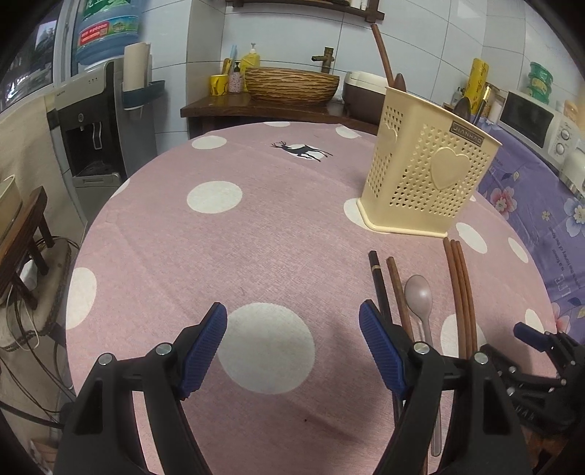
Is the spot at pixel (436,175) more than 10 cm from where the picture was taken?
yes
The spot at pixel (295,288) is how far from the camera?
18.0 cm
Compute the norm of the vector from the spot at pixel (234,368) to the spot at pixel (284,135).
43.9 cm
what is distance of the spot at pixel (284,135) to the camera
43.5 cm
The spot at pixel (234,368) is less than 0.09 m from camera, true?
no
